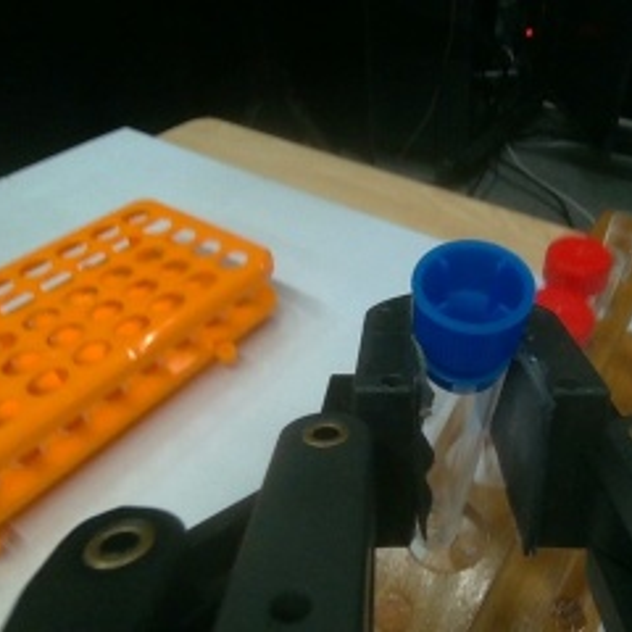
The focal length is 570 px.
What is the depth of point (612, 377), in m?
0.297
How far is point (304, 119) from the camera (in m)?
1.602
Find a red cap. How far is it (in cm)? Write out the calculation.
Position in the image: (575, 259)
Edge pixels: (549, 251), (607, 277)
Span in the image = √((607 - 549)² + (277 - 251)²) = 64 px
True span ≈ 1.9 cm
Depth = focal length × true span / span in the image = 570 × 1.9 / 64 = 16.9 cm
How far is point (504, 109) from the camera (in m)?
1.852
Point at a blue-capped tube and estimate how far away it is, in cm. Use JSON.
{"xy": [472, 280], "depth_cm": 7.0}
